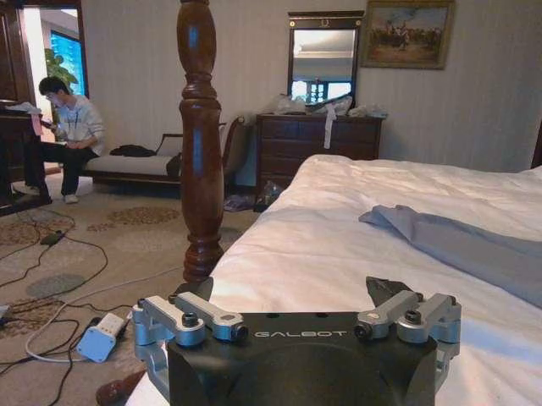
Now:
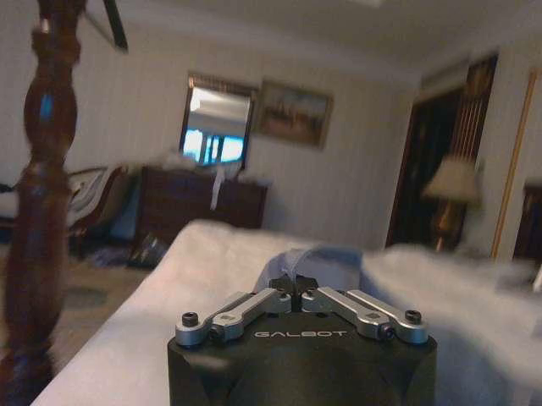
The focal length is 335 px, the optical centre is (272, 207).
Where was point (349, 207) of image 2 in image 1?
[480, 131]
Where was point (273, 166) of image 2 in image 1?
[387, 96]
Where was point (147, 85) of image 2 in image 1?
[251, 36]
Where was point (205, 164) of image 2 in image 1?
[315, 104]
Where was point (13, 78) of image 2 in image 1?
[143, 55]
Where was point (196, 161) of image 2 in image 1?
[305, 103]
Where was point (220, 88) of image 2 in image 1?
[322, 25]
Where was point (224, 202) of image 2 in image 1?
[337, 141]
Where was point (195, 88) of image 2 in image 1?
[296, 30]
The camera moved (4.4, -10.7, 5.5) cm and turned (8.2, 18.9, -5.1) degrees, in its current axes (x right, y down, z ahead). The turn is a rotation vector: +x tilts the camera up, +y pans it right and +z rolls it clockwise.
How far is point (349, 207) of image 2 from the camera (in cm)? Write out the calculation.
Match in image 1: (480, 131)
Lens distortion: small
Without the rotation = (480, 131) rotated by (-8.2, -18.9, 5.1) degrees = (350, 198)
Disparity in y = 198 - 207 = -9 px, too small to triangulate
Estimated depth: about 386.0 cm
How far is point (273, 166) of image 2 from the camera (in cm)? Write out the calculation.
Match in image 1: (387, 96)
Lens distortion: small
Without the rotation = (387, 96) rotated by (-8.2, -18.9, 5.1) degrees = (277, 157)
Disparity in y = 157 - 166 = -9 px, too small to triangulate
Estimated depth: about 368.7 cm
